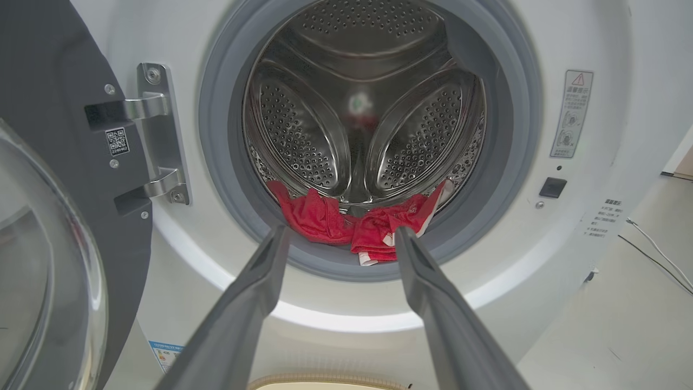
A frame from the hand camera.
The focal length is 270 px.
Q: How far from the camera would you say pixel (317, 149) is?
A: 24.1 in
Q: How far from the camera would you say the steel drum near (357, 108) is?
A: 21.9 in
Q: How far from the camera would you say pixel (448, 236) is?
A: 12.0 in
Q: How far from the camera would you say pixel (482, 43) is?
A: 8.8 in
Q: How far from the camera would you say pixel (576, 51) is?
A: 7.7 in
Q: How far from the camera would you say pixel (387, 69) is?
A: 20.1 in
